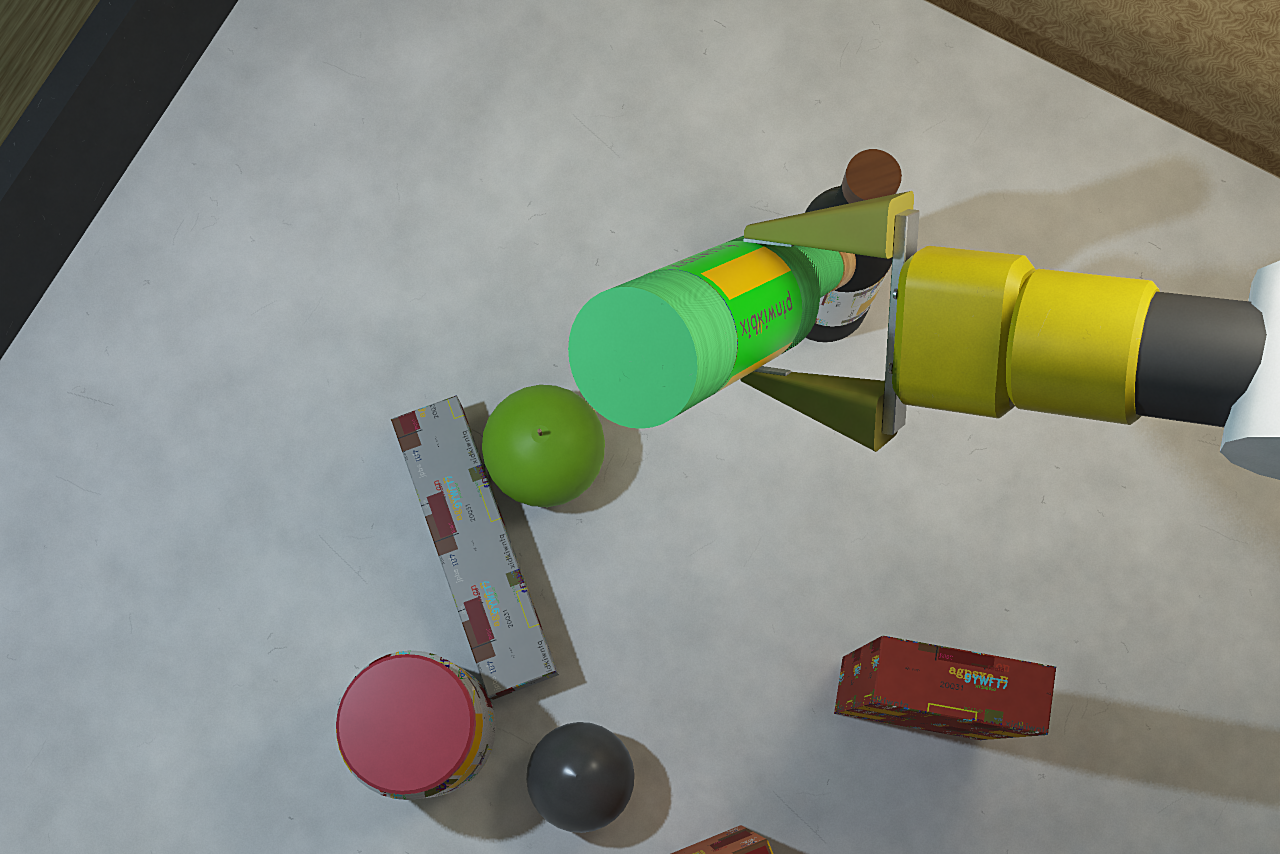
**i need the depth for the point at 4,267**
39.7 inches

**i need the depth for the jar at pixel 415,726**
35.6 inches

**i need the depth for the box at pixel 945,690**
33.4 inches

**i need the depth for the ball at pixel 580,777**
37.0 inches

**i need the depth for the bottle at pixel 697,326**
25.3 inches

